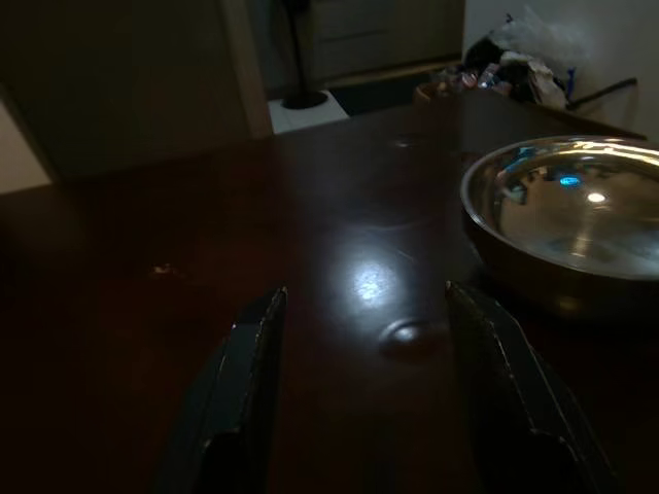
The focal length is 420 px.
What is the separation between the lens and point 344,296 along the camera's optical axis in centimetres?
29.1

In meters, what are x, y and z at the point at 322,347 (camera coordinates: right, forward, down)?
(-0.006, 0.257, 0.063)

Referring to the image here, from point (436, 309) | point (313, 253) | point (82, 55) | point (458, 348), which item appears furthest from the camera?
point (82, 55)

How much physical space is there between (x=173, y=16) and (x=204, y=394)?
988mm

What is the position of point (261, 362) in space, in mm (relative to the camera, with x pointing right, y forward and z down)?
(-13, 78, 22)

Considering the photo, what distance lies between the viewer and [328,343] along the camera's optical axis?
259 mm

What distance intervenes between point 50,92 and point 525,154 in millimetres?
962

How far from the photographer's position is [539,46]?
124.5cm

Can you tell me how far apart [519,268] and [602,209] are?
0.107 meters

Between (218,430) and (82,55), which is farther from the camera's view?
(82,55)

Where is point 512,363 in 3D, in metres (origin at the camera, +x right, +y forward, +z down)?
(0.033, 0.075, 0.022)

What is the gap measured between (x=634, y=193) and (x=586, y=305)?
0.120 meters

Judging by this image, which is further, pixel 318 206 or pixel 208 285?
pixel 318 206

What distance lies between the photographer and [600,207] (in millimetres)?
297

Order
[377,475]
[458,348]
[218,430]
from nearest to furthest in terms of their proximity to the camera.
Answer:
[218,430] < [458,348] < [377,475]

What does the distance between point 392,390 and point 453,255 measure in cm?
12.6

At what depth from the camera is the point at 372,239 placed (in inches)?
13.55

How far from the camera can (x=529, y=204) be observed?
0.303 metres

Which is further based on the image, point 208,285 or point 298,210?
point 298,210

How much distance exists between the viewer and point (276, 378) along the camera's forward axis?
8.8 centimetres

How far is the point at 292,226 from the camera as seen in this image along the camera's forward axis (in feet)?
1.226

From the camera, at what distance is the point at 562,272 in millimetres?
221

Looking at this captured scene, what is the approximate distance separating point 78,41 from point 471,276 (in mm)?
940
